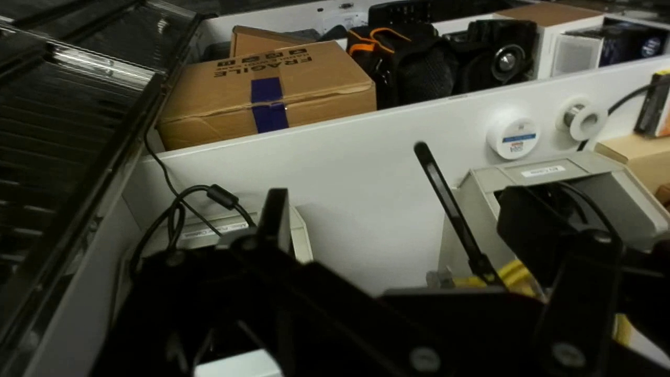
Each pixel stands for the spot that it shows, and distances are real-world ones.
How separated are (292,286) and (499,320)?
46 millimetres

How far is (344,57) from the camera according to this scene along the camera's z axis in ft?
2.33

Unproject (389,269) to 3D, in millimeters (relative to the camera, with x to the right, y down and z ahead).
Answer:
(92, 137, 656)

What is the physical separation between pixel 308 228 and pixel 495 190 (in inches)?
10.64

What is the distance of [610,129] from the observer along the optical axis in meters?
0.61

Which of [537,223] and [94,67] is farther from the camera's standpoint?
[94,67]

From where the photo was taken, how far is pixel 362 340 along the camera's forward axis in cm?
7.1

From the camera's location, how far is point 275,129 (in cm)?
59.8

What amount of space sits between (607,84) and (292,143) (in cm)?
46.3

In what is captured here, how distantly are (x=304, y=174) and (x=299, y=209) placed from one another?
0.188 feet

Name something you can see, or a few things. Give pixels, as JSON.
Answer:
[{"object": "cable", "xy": [515, 275]}]

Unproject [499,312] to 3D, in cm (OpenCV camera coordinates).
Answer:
(3.7, 2.8, 8.6)

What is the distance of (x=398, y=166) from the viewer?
55.7 centimetres

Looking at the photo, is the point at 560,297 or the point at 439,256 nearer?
the point at 560,297

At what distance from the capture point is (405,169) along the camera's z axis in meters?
0.56

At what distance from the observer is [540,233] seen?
0.420 feet

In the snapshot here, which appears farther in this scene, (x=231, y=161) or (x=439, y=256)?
(x=439, y=256)

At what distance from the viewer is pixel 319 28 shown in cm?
119.6
